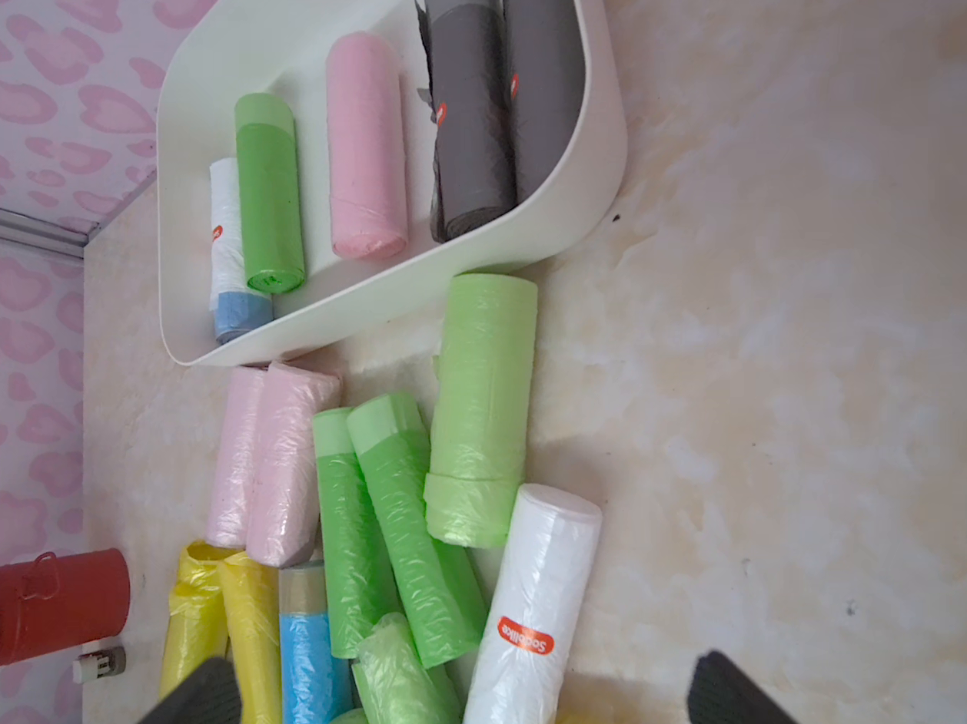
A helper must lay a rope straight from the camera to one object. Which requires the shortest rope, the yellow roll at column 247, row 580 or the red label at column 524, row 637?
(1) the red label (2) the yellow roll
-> 1
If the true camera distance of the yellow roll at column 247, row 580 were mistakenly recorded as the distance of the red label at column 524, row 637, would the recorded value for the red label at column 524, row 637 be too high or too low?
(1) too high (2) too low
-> 1
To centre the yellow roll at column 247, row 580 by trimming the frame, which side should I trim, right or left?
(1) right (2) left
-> 1
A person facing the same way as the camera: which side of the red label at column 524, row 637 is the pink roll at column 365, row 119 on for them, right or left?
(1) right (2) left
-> 2
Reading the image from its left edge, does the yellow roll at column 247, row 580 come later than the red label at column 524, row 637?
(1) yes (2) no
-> 2
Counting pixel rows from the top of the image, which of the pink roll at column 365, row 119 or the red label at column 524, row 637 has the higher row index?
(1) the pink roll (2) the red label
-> 2
